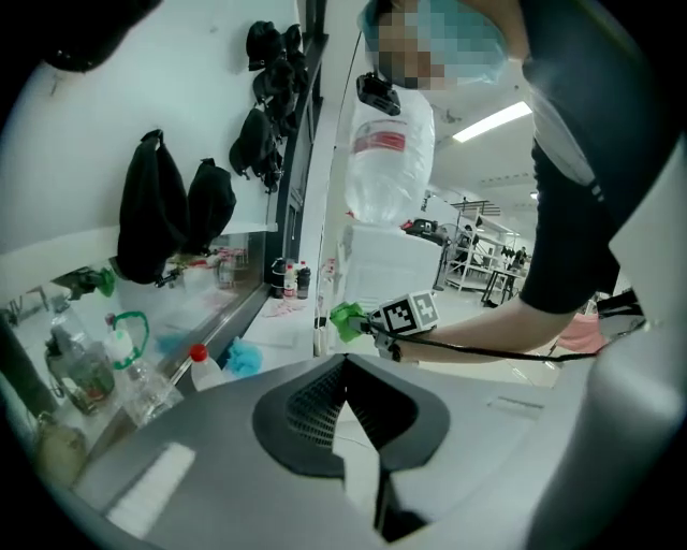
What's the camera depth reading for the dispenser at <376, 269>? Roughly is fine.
41 cm
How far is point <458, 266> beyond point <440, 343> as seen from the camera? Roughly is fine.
312 cm
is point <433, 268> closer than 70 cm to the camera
Yes
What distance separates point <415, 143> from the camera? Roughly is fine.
34 cm
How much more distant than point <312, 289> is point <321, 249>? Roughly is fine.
72 cm
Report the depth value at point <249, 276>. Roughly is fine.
93 cm
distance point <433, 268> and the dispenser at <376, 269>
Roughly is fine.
18 cm
